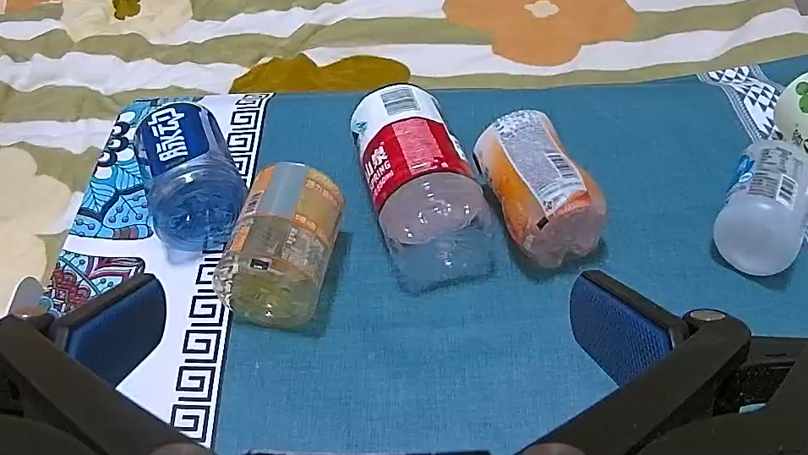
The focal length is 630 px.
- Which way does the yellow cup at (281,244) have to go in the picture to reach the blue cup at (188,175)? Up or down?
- up
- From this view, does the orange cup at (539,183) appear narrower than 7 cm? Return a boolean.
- true
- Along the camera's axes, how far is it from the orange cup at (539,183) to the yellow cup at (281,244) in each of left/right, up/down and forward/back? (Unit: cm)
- 14.0 cm to the left, 3.0 cm down and 1.8 cm back
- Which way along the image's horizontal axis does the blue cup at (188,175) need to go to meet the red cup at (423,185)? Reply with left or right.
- right
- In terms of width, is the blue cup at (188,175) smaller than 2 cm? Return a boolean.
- false
